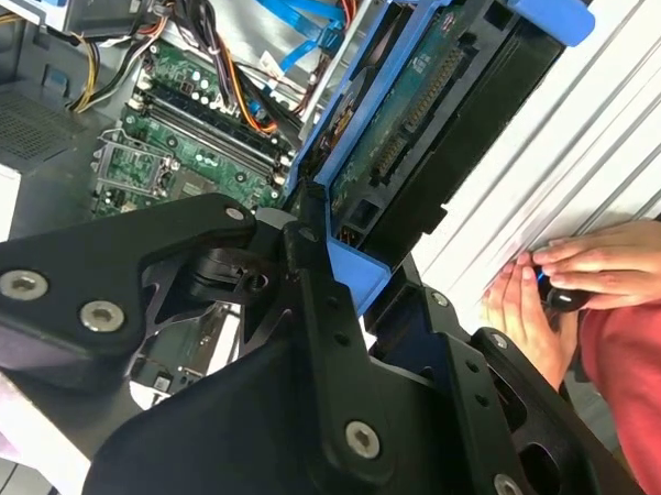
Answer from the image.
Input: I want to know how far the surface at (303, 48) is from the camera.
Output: ~13.3 in.
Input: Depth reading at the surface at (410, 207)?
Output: ~4.9 in.
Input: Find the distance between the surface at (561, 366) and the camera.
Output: ~20.3 in.
